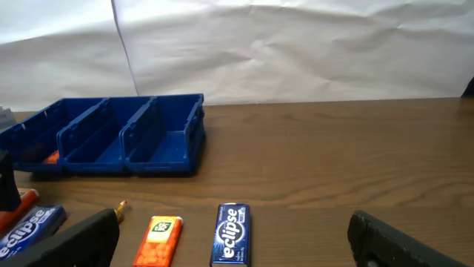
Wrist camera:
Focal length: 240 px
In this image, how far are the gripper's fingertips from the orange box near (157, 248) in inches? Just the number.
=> 8.0
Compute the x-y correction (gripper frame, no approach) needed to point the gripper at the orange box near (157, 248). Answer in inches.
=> left: 3.4, down: 6.1
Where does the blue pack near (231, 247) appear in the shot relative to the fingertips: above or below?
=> below
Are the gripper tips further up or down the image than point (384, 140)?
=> down
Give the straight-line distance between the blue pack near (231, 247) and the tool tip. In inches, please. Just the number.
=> 6.6
